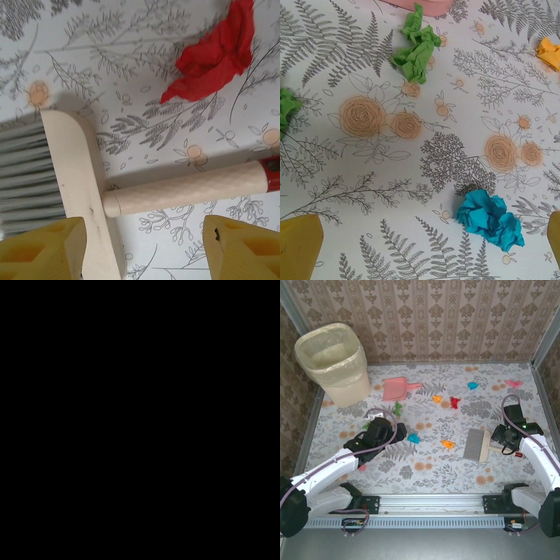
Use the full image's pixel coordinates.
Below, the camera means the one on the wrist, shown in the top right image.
Tell me the distance between the camera and the green scrap at pixel (416, 50). Give it in centimetres. 20.8 centimeters.
Measure the width of the paper scraps at pixel (490, 219) from the image. Give it in centimetres. 3.7 centimeters.
Next: overall length of the paper scraps at pixel (490, 219). Give it in centimetres. 5.7 centimeters.
The orange scrap at pixel (553, 52) or the paper scraps at pixel (490, 219), which one's closer? The paper scraps.
